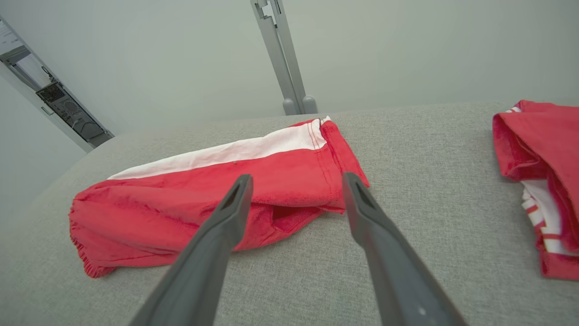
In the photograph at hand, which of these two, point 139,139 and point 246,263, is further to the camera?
point 139,139

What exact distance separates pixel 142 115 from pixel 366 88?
0.938m

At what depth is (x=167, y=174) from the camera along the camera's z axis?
0.282m

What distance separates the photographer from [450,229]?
174 mm

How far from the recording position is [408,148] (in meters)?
0.248

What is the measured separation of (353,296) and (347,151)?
0.151m

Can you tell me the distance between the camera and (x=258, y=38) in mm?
604

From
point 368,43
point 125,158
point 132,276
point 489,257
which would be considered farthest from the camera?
point 368,43

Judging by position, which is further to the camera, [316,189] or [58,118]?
[58,118]

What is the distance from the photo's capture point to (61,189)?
1.451 ft

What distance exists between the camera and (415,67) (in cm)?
54.1

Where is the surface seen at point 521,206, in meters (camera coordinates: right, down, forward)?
(0.186, 0.035, 0.171)

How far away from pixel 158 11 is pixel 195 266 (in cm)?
80.2

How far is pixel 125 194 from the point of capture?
0.768 feet

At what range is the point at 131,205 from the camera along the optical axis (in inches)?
9.11

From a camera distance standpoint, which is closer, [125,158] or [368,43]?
[125,158]

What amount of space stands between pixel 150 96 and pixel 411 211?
997mm

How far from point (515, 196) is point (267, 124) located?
1.048 feet

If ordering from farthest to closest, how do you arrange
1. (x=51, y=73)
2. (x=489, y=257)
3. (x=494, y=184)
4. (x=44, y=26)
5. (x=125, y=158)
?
(x=51, y=73) > (x=44, y=26) > (x=125, y=158) > (x=494, y=184) > (x=489, y=257)

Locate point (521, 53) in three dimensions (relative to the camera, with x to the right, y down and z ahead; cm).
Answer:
(50.0, -23.3, 45.1)

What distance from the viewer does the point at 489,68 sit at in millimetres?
491

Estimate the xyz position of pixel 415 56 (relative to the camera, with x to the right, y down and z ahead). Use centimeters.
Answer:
(30.0, -25.1, 52.3)

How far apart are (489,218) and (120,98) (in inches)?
47.58
